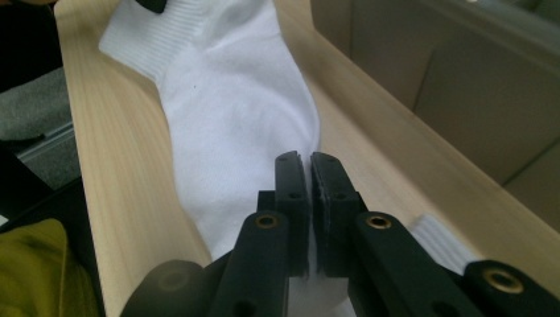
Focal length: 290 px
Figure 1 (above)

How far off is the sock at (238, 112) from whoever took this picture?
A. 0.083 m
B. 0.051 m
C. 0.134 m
C
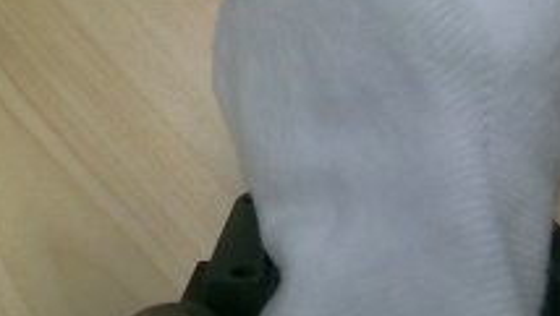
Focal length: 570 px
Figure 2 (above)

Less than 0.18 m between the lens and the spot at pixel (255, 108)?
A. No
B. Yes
B
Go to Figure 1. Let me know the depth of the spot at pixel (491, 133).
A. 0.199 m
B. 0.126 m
B
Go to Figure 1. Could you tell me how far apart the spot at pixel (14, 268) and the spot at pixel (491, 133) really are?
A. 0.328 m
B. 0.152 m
A
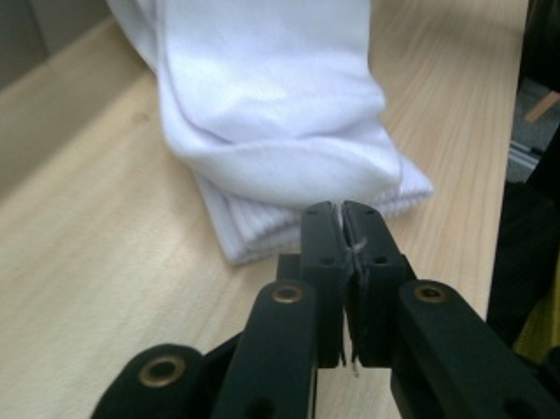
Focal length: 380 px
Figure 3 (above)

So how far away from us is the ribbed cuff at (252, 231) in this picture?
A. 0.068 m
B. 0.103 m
B
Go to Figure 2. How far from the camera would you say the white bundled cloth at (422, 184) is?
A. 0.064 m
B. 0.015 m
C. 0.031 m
A
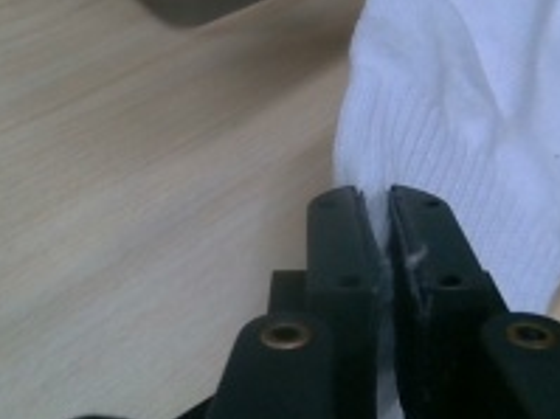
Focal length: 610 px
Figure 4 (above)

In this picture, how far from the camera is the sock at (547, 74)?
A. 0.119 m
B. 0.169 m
B
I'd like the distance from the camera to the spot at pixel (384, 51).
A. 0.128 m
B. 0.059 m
A
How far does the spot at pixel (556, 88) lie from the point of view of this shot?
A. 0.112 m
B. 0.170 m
B
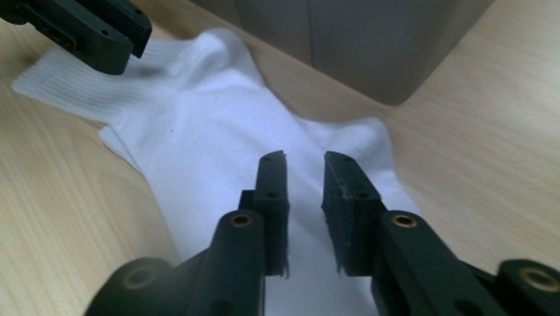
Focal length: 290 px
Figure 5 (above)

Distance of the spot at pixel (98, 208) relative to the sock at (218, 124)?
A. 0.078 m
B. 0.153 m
A
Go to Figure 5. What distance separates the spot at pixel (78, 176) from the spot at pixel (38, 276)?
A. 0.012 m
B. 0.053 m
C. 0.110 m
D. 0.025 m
B
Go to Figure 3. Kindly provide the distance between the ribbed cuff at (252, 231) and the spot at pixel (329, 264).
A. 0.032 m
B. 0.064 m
A
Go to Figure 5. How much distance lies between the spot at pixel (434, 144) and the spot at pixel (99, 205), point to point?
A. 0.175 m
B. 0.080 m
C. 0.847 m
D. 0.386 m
A
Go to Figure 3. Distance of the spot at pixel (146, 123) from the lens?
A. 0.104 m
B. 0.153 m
B
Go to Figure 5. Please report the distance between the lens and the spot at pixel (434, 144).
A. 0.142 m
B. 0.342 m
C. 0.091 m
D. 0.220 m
A
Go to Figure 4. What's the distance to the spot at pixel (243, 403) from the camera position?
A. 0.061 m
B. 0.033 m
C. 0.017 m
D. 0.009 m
A
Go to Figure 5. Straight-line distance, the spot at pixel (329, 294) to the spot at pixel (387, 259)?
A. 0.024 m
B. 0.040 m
B
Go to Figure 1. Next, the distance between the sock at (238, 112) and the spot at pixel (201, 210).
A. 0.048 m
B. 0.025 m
A
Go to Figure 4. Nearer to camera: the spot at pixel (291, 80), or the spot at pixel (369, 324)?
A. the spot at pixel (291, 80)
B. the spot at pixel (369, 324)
B
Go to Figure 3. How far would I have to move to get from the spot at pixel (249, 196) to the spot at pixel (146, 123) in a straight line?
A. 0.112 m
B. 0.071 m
B
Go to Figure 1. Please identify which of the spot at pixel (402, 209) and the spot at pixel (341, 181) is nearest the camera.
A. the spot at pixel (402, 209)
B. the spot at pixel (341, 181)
B
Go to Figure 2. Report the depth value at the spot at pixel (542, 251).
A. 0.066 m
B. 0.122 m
A
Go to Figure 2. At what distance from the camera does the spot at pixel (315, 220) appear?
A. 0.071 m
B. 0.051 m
A
